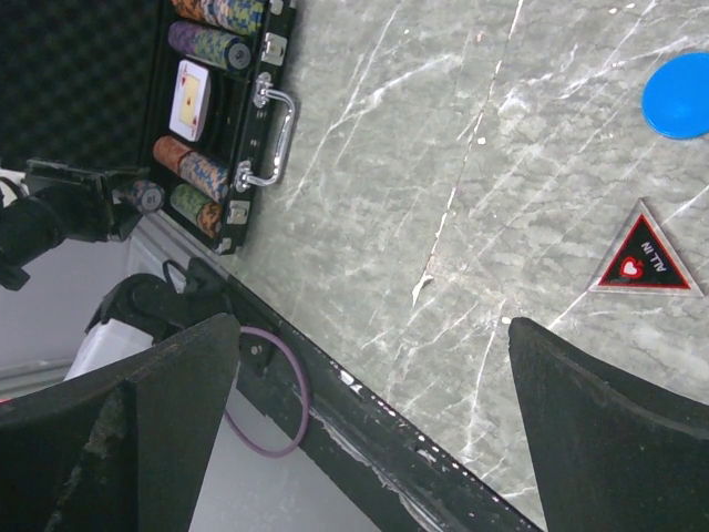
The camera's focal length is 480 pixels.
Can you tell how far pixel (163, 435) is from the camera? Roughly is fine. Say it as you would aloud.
Ten centimetres
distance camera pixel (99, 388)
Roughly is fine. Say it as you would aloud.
Nine centimetres
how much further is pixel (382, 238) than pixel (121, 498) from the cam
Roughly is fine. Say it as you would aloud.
Thirty-six centimetres
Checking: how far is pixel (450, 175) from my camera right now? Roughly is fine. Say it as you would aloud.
Forty centimetres
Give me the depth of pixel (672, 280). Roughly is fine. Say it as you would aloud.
Twenty-nine centimetres
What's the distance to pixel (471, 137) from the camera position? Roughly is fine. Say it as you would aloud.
Thirty-eight centimetres
